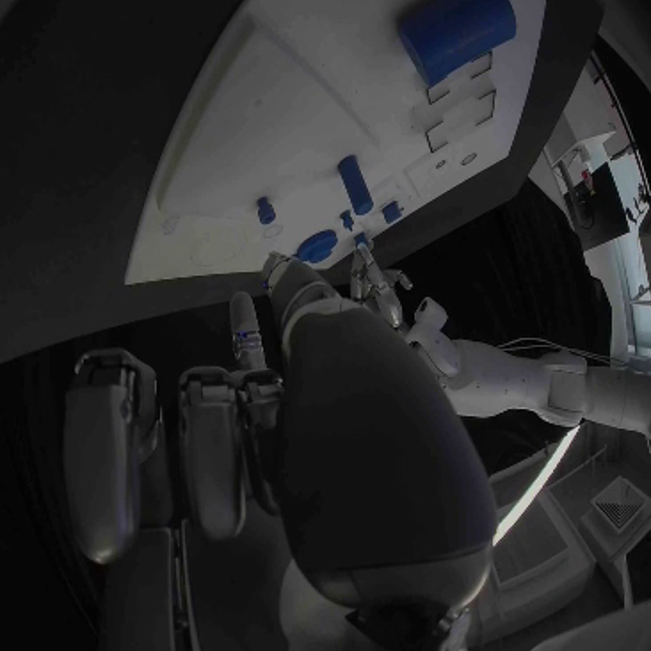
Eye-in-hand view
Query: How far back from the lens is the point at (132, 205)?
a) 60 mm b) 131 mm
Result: b
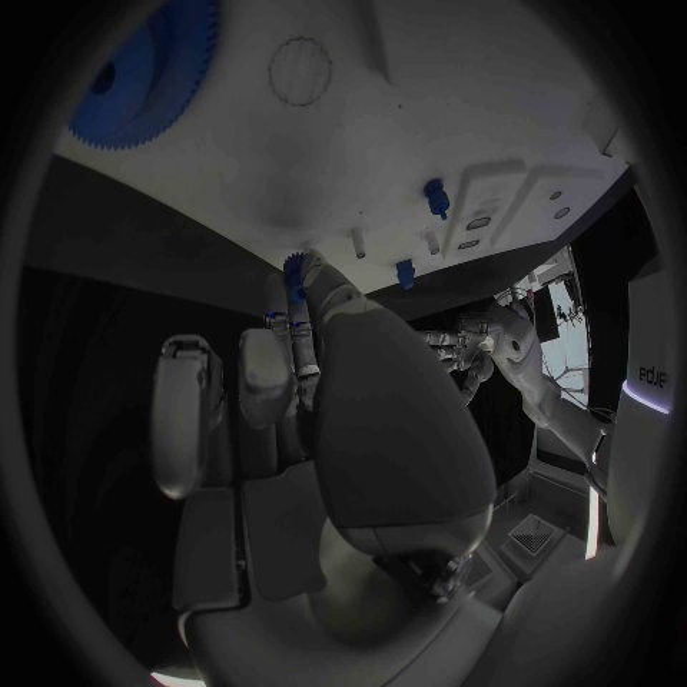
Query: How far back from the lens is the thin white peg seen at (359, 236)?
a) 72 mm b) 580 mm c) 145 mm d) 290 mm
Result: c
